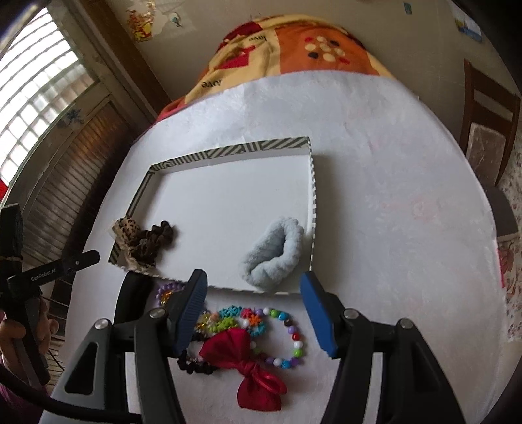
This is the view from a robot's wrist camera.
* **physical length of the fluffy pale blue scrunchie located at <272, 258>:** 7.4 cm
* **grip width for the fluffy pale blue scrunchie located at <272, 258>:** 4.5 cm
